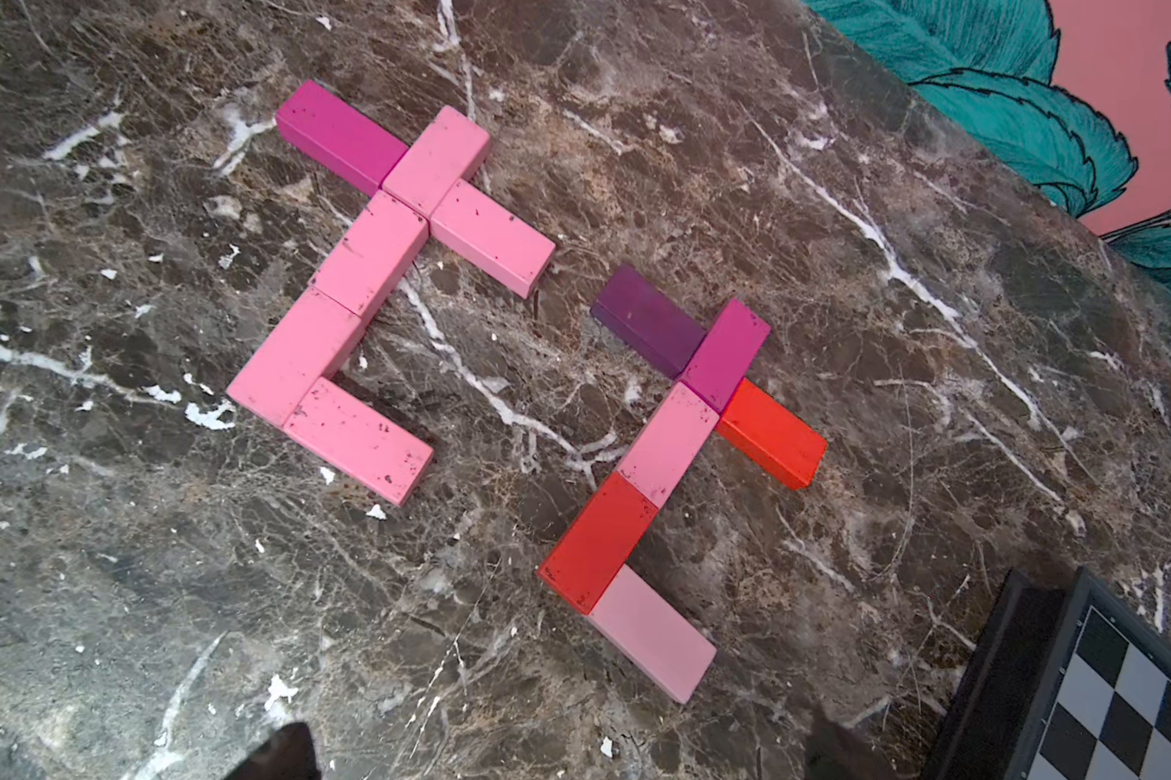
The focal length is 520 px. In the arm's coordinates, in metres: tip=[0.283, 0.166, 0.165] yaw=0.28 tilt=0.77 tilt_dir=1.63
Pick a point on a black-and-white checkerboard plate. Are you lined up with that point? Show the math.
Black-and-white checkerboard plate: at (1136, 776)
Going straight down, the gripper lands at: (489, 666)
Gap right in the picture ≈ 0.328 m
Gap up in the picture ≈ -0.050 m
Picture right, in the arm's axes = (cos(yaw), sin(yaw)) = (cos(0.28), sin(0.28)) = (0.961, 0.276)
Picture up, in the arm's axes = (-sin(yaw), cos(yaw)) = (-0.276, 0.961)
Move = gap right · picture right + gap up · picture up = 0.328 · (0.961, 0.276) + (-0.050) · (-0.276, 0.961) = (0.329, 0.042) m
New position = tip + move = (0.283, 0.166) + (0.329, 0.042) = (0.612, 0.208) m
Distance to move = √(0.329² + 0.042²) = 0.332 m
Lined up (within 0.02 m)? 0.332 ≥ 0.02, so no
